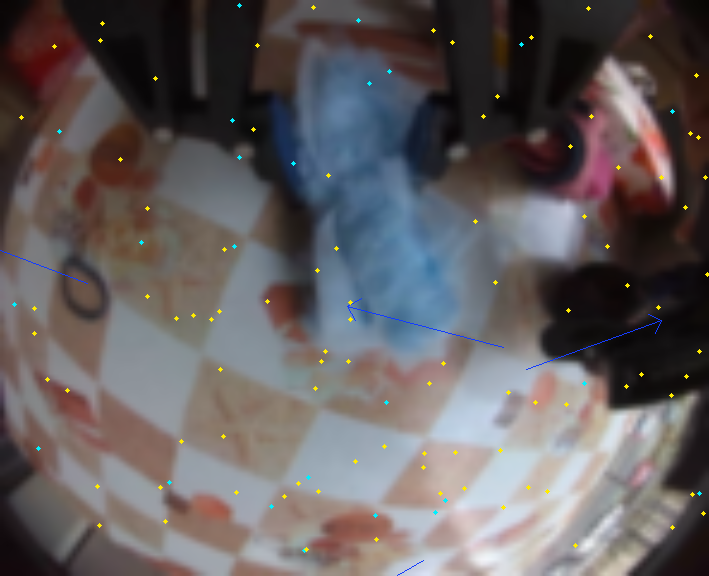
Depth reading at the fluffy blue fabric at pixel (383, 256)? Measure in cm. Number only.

9.8

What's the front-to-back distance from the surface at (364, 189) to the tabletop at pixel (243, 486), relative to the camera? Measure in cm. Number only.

2.3

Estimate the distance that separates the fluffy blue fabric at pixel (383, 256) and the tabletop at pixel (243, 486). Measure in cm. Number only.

16.0

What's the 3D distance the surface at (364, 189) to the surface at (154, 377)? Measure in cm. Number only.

14.6

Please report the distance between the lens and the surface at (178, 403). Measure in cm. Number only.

11.6

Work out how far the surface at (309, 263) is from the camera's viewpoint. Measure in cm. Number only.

12.6

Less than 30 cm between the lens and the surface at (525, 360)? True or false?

True

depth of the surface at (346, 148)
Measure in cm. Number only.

9.9

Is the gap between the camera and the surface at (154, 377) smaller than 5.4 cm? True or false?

False

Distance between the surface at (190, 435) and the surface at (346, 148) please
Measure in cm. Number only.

17.0

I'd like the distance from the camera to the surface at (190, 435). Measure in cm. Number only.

11.7

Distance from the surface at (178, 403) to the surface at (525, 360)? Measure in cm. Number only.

20.9

